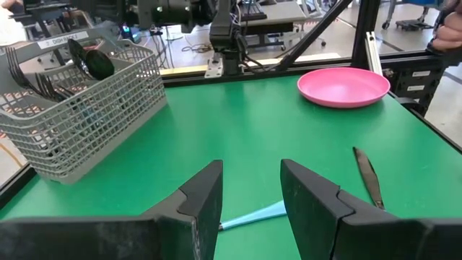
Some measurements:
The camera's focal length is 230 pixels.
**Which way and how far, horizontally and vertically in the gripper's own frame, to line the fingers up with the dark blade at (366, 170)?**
To center the dark blade at (366, 170) on the tool axis, the gripper moves 18.4 centimeters to the right and 11.2 centimeters down.

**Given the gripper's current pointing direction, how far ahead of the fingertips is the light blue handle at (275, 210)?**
15.6 centimeters or so.

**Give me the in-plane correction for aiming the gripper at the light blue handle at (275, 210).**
4.5 centimeters to the right and 14.5 centimeters down should do it.

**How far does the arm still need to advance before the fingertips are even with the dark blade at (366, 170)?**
20.4 centimeters from the fingertips.

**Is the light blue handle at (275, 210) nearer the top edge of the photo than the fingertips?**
No.

